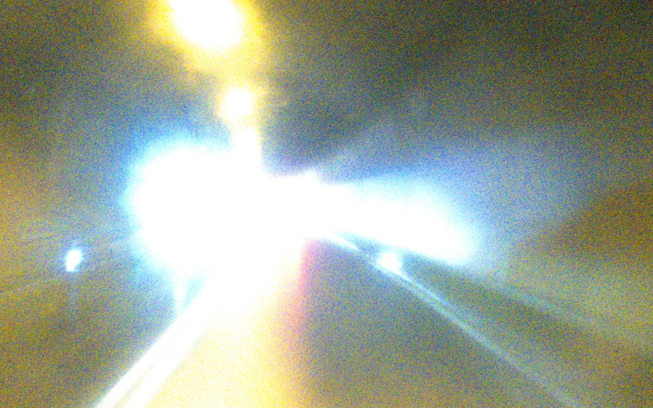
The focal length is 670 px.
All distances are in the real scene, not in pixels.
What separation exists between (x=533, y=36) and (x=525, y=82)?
0.89 m

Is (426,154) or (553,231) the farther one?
(426,154)

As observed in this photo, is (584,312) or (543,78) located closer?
(584,312)

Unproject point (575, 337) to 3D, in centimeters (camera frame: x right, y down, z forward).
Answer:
(270, 138, 728)

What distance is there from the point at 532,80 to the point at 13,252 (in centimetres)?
1203

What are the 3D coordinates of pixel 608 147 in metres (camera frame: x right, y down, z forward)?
(3.61, -0.69, 8.60)

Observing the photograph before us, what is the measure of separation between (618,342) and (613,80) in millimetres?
2998

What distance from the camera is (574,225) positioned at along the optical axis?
9.09m

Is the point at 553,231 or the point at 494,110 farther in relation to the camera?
the point at 494,110

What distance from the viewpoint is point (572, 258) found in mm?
9257

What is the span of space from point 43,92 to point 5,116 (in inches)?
76.5

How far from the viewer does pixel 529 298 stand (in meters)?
10.0

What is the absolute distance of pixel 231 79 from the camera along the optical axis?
739 inches

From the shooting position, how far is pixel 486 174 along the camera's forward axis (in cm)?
1296

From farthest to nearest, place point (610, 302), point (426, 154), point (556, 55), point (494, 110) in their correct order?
point (426, 154), point (494, 110), point (556, 55), point (610, 302)

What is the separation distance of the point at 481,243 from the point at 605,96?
5271 millimetres

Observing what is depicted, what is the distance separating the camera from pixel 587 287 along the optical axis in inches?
338

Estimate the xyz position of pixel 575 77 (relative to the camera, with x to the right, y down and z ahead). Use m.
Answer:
(3.36, -1.63, 9.05)

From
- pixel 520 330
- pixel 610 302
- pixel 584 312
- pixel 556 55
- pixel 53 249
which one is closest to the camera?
pixel 520 330

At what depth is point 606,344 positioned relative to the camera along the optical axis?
24.0ft

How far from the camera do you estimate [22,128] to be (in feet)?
51.9

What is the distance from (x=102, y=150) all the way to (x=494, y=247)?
14.8 metres

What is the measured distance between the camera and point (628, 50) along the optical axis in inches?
301
